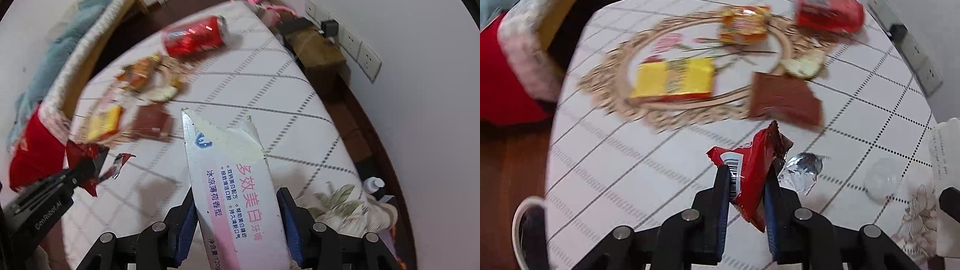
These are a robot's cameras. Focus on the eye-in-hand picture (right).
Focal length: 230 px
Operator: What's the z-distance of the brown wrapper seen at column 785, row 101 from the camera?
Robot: roughly 9.9 inches
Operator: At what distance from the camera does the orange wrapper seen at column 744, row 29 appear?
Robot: roughly 11.6 inches
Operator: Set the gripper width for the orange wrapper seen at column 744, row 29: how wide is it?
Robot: roughly 2.6 inches
